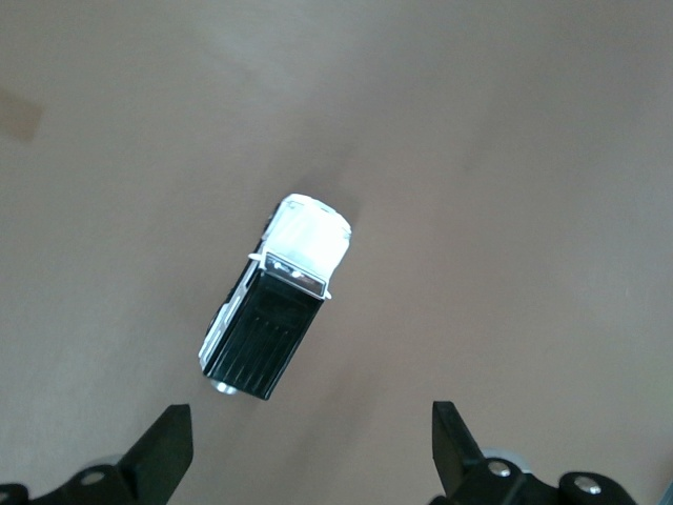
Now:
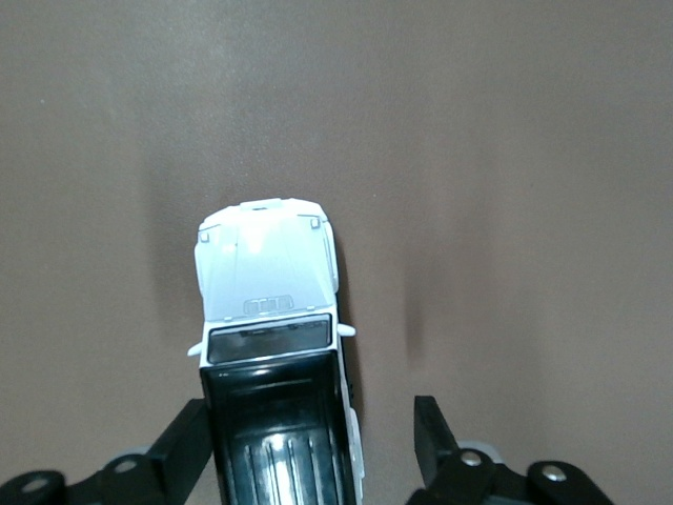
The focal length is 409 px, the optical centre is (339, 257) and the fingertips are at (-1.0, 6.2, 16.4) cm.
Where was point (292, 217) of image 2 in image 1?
[338, 225]
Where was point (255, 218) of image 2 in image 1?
[320, 213]
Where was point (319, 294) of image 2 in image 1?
[326, 269]
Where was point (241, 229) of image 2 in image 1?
[311, 214]
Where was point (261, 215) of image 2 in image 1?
[324, 214]
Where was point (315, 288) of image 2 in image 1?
[326, 266]
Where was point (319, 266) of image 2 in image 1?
[335, 257]
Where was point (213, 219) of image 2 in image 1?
[300, 199]
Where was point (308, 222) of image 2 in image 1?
[344, 233]
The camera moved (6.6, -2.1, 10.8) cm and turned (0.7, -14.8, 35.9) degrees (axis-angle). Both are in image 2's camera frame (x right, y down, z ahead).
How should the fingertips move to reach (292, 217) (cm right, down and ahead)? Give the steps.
In image 1: (338, 225)
Lens distortion: small
With the camera's turn undone = (338, 225) rotated by (-0.7, 14.8, -35.9) degrees = (421, 203)
Parallax in x = 421 - 292 = 129 px
Pixels from centre = 421 - 339 = 82 px
Depth = (focal length * move right - pixels from centre * move ahead) / parallax = (409 * 6.6 - 82 * 10.8) / 129 = (2699.4 - 885.6) / 129 = 1813.8 / 129 = 14.1 cm
Right of the camera = (x - centre x) * depth / focal length = (292 - 339) * 14.1 / 409 = -1.6 cm
Down from the camera = (y - centre y) * depth / focal length = (217 - 257) * 14.1 / 409 = -1.4 cm
From the fingertips = (right, down, depth) - fingertips = (-1.6, -1.4, 14.1) - (-1.0, 6.2, 16.4) = (-0.6, -7.6, -2.3) cm
Between the fingers? no
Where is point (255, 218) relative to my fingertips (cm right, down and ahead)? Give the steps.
In image 1: (320, 213)
Lens distortion: small
With the camera's turn undone = (320, 213) rotated by (-0.7, 14.8, -35.9) degrees = (399, 205)
Parallax in x = 399 - 255 = 144 px
Pixels from centre = 399 - 339 = 60 px
Depth = (focal length * move right - pixels from centre * move ahead) / parallax = (409 * 6.6 - 60 * 10.8) / 144 = (2699.4 - 648) / 144 = 2051.4 / 144 = 14.2 cm
Right of the camera = (x - centre x) * depth / focal length = (255 - 339) * 14.2 / 409 = -2.9 cm
Down from the camera = (y - centre y) * depth / focal length = (218 - 257) * 14.2 / 409 = -1.4 cm
From the fingertips = (right, down, depth) - fingertips = (-2.9, -1.4, 14.2) - (-1.0, 6.2, 16.4) = (-1.9, -7.6, -2.2) cm
Between the fingers? no
